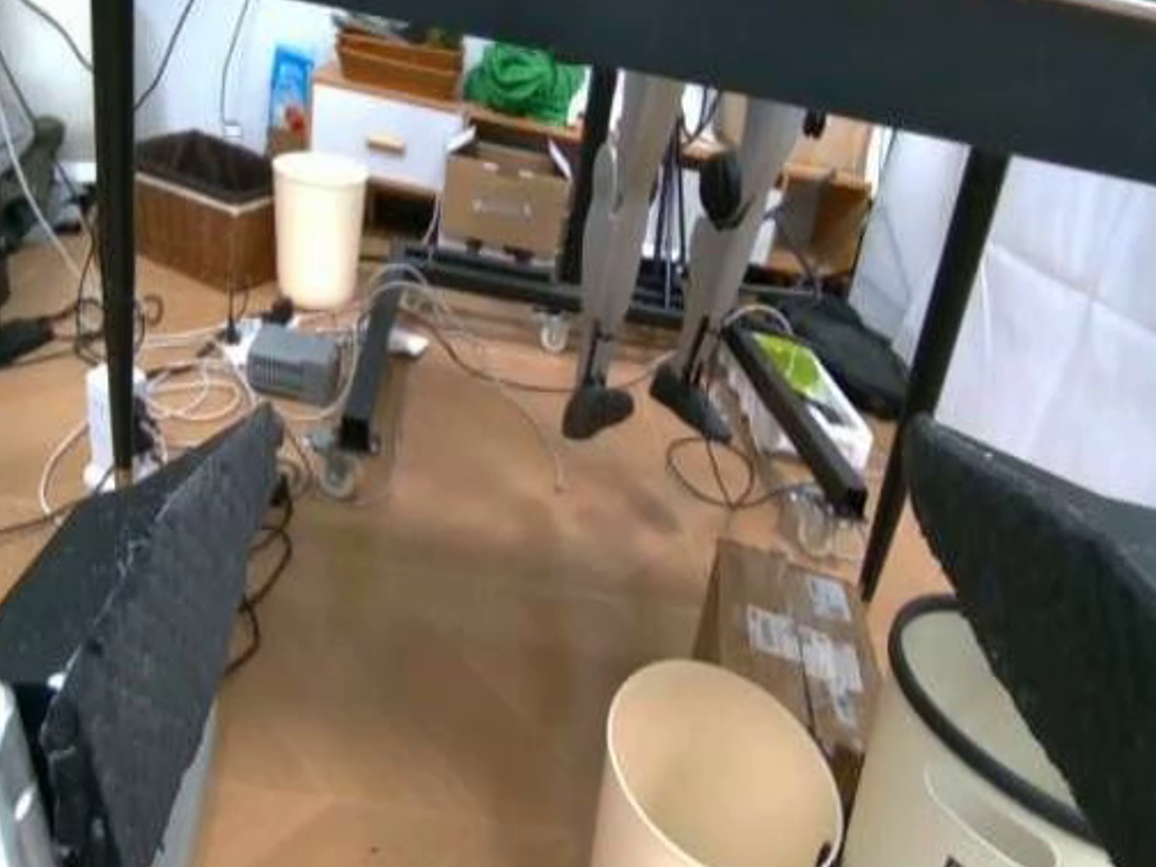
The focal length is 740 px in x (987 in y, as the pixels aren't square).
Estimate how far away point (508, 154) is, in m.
2.206
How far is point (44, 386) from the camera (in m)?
1.479
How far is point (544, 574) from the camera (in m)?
1.324
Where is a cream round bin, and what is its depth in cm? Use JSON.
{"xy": [719, 822], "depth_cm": 81.2}
